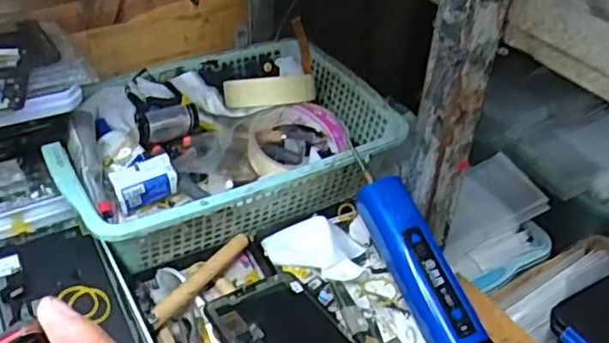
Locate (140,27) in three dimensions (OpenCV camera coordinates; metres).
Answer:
(-0.141, -0.124, 0.535)

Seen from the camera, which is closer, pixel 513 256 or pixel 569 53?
pixel 569 53

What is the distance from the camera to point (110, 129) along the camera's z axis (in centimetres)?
52.5

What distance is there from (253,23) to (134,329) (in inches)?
12.47

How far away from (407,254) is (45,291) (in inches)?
9.58

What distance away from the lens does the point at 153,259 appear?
1.505ft

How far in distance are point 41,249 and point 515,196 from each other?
0.463m

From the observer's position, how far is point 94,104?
530 millimetres

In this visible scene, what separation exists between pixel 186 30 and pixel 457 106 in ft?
0.904

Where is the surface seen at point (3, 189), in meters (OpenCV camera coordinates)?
(-0.220, 0.013, 0.455)

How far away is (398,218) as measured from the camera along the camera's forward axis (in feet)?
1.434

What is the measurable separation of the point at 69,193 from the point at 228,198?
11.0cm

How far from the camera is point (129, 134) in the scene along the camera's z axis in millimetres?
519

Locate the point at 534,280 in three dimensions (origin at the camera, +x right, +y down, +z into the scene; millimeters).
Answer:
(219, 104, 594)

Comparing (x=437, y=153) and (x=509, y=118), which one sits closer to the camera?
(x=437, y=153)

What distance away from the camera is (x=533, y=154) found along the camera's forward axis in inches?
27.09

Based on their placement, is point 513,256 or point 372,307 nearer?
point 372,307

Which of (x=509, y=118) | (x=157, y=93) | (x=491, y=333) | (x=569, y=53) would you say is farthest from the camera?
(x=509, y=118)

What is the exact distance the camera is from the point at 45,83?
0.423 m

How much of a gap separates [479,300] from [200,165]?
25.8 cm

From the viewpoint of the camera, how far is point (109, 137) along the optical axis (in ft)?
1.670

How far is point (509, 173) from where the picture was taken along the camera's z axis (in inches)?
26.76

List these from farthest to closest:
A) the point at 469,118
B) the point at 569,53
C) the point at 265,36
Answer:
the point at 265,36
the point at 469,118
the point at 569,53
